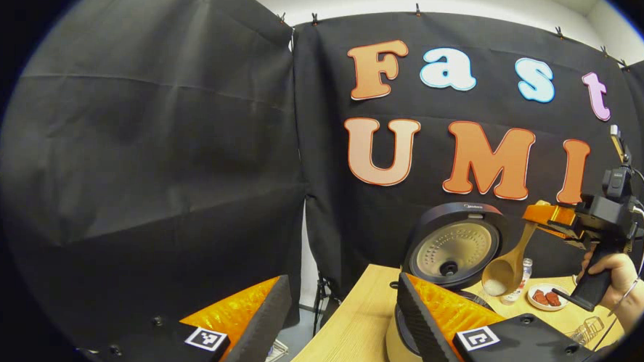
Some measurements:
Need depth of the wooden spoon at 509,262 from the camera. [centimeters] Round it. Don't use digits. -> twenty-seven centimetres
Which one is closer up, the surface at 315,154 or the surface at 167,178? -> the surface at 167,178
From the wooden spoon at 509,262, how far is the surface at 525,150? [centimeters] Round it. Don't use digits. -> sixty-five centimetres
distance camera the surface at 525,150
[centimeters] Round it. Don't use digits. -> sixty-two centimetres
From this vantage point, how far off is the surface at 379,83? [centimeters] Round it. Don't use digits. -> eighty-eight centimetres
